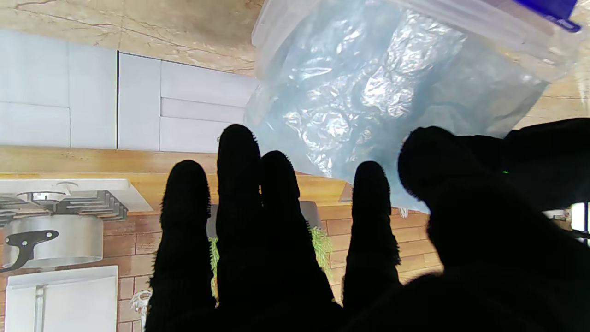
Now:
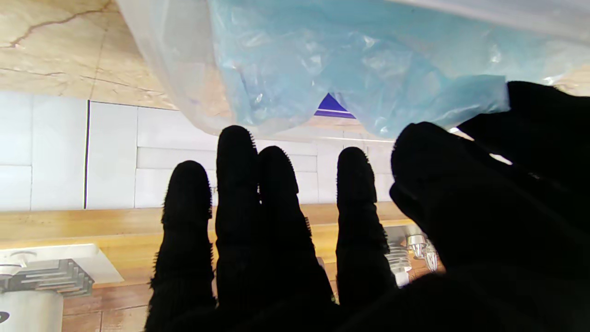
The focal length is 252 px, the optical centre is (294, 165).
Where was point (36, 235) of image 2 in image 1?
[77, 169]
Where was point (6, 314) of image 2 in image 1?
[56, 232]
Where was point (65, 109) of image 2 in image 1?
[97, 58]
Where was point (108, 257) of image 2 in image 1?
[139, 191]
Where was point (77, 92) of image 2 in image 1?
[113, 43]
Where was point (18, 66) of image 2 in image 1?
[72, 15]
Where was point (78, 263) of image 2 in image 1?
[113, 195]
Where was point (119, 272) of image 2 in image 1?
[149, 203]
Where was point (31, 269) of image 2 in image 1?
[74, 197]
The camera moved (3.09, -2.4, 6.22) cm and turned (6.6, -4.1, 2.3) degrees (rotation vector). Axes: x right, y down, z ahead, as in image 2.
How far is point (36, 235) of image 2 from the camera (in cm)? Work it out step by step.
In image 1: (77, 169)
Lens distortion: small
With the camera's turn undone = (77, 169) rotated by (-6.6, 4.1, -2.3) degrees = (106, 205)
Shift in x = 106 - 36 = 70 px
Pixels from centre = 106 - 294 = -188 px
Depth = (focal length * move right - pixels from centre * move ahead) / shift = (252 * 3.09 - (-188) * 6.22) / 70 = (778.68 - (-1169.36)) / 70 = 1948.04 / 70 = 27.8 cm
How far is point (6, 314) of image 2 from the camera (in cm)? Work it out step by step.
In image 1: (56, 232)
Lens distortion: too large to triangulate
Depth by eye: about 25.5 cm
